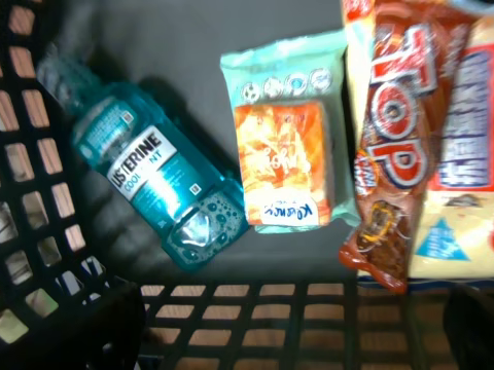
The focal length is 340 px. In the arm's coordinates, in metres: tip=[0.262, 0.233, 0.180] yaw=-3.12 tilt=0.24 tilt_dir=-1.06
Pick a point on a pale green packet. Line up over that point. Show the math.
Pale green packet: pixel (287, 71)
Where the gripper would land: (310, 201)
Offset right in the picture ≈ -0.018 m
Offset up in the picture ≈ 0.075 m
Picture right, in the arm's axes = (cos(yaw), sin(yaw)) = (cos(-3.12), sin(-3.12)) = (-1.000, -0.022)
Picture up, in the arm's axes = (-sin(yaw), cos(yaw)) = (0.022, -1.000)
Move = offset right × picture right + offset up × picture up = -0.018 × (-1.000, -0.022) + 0.075 × (0.022, -1.000) = (0.020, -0.075) m
Goal = tip + move = (0.262, 0.233) + (0.020, -0.075) = (0.282, 0.158) m
Length of the move = √(0.020² + (-0.075)²) = 0.078 m
Lined up already (within 0.02 m)? 0.078 ≥ 0.02, so no
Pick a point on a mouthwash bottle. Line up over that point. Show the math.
Mouthwash bottle: pixel (130, 143)
Where the gripper would land: (310, 201)
Offset right in the picture ≈ -0.122 m
Offset up in the picture ≈ 0.029 m
Picture right, in the arm's axes = (cos(yaw), sin(yaw)) = (cos(-3.12), sin(-3.12)) = (-1.000, -0.022)
Picture up, in the arm's axes = (-sin(yaw), cos(yaw)) = (0.022, -1.000)
Move = offset right × picture right + offset up × picture up = -0.122 × (-1.000, -0.022) + 0.029 × (0.022, -1.000) = (0.123, -0.026) m
Goal = tip + move = (0.262, 0.233) + (0.123, -0.026) = (0.385, 0.207) m
Length of the move = √(0.123² + (-0.026)²) = 0.126 m
Lined up already (within 0.02 m)? 0.126 ≥ 0.02, so no
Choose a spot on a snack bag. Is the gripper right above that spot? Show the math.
Snack bag: pixel (423, 30)
Where the gripper would land: (310, 201)
Offset right in the picture ≈ 0.058 m
Offset up in the picture ≈ 0.095 m
Picture right, in the arm's axes = (cos(yaw), sin(yaw)) = (cos(-3.12), sin(-3.12)) = (-1.000, -0.022)
Picture up, in the arm's axes = (-sin(yaw), cos(yaw)) = (0.022, -1.000)
Move = offset right × picture right + offset up × picture up = 0.058 × (-1.000, -0.022) + 0.095 × (0.022, -1.000) = (-0.056, -0.096) m
Goal = tip + move = (0.262, 0.233) + (-0.056, -0.096) = (0.206, 0.137) m
Length of the move = √((-0.056)² + (-0.096)²) = 0.111 m
Lined up (within 0.02 m)? 0.111 ≥ 0.02, so no
